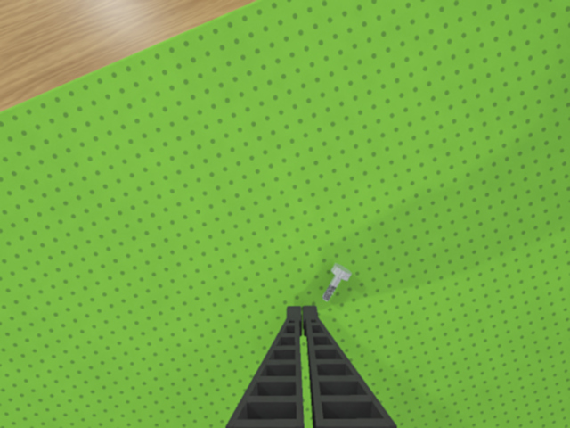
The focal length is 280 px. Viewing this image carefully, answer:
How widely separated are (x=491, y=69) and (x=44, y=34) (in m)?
1.323

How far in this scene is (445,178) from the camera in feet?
0.575

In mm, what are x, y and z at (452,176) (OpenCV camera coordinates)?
(106, -24, 175)

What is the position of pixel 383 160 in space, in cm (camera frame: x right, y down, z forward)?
(6.0, -3.2, 17.1)

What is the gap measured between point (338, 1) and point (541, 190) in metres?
0.172

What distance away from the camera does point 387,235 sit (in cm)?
18.1

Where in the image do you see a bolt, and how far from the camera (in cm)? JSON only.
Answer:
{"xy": [334, 282], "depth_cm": 17.7}

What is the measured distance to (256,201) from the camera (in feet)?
0.563

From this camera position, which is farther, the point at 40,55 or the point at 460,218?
the point at 40,55

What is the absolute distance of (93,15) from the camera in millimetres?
939

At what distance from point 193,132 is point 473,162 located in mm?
172

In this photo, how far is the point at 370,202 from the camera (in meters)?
0.176

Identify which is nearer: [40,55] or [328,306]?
[328,306]

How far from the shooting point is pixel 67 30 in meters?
0.944

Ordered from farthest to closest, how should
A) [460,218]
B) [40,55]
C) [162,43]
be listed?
[40,55], [460,218], [162,43]

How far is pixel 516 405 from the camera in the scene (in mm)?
215

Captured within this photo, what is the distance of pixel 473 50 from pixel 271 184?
14.0cm

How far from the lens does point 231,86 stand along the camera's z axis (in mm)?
157
